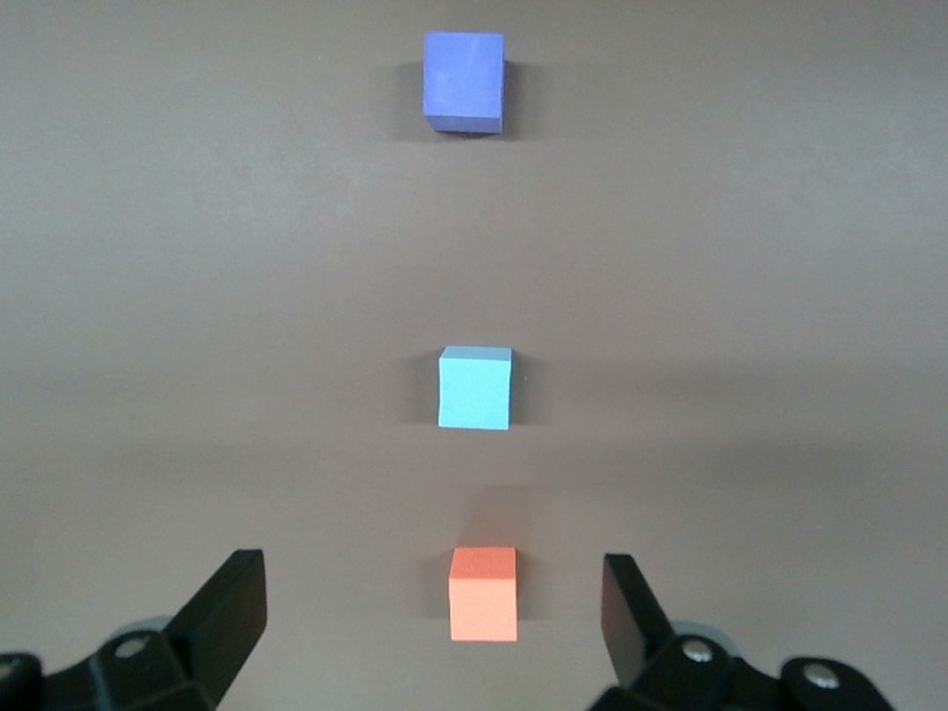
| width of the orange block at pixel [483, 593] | 61 mm |
